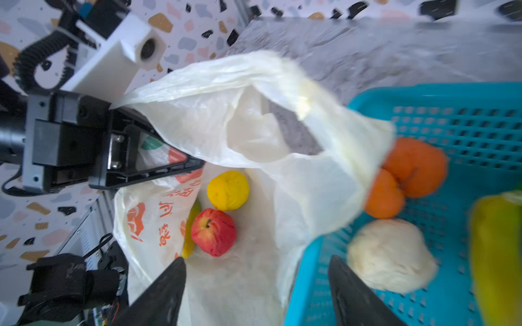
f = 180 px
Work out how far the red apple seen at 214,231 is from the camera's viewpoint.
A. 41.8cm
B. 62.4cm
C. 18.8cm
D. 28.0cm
D
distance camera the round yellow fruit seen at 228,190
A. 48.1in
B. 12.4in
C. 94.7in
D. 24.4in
B
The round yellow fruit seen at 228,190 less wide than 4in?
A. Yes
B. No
A
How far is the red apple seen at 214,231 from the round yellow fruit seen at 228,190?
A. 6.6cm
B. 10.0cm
A
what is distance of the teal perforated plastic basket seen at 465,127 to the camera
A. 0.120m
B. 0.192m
B
